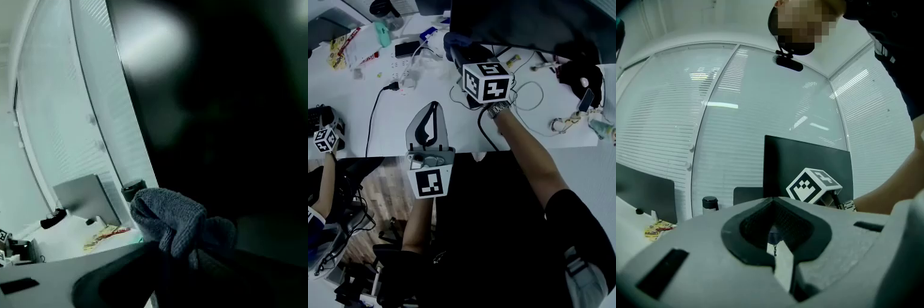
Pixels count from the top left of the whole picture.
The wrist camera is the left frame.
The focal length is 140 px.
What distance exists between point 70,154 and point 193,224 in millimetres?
778

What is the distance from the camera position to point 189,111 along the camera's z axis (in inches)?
4.12

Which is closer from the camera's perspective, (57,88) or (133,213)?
(133,213)

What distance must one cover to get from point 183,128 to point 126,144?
354 mm

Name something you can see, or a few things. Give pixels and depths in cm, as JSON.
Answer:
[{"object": "black screen", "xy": [296, 93], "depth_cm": 6.0}, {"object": "bunched cloth", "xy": [178, 230], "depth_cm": 8.3}]

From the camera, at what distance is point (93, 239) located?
0.54 metres

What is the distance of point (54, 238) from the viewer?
0.71m

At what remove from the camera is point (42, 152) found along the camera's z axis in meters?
1.08

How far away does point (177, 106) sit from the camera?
0.11 metres

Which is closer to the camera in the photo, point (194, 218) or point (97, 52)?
point (194, 218)

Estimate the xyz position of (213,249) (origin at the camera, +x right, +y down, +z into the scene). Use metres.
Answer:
(0.037, 0.061, 0.073)

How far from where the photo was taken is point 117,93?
412mm

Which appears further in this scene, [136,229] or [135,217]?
[136,229]

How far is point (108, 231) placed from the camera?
1.864 ft

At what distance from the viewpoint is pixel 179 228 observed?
0.08 m

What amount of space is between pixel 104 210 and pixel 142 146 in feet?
1.19

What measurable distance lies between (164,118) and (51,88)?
0.88 meters

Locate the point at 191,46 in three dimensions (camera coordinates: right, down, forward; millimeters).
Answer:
(26, -81, 92)
